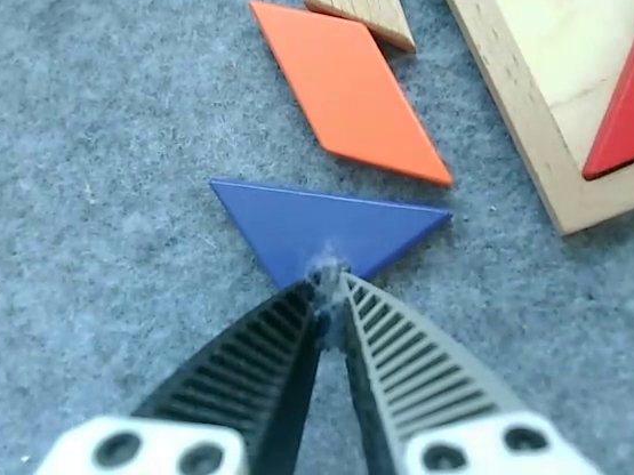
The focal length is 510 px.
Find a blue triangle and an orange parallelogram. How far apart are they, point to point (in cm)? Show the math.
Blue triangle: at (295, 230), depth ≈ 13.4 cm
Orange parallelogram: at (359, 112), depth ≈ 13.5 cm
Offset across the image ≈ 3.5 cm
Depth offset = 13.5 - 13.4 = 0.1 cm
Straight-line distance = sqrt(offset across the image^2 + depth offset^2) = sqrt(3.5^2 + 0.1^2) = 3.5 cm
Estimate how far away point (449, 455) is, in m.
0.072
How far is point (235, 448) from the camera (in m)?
0.071
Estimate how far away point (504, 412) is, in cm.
7.9
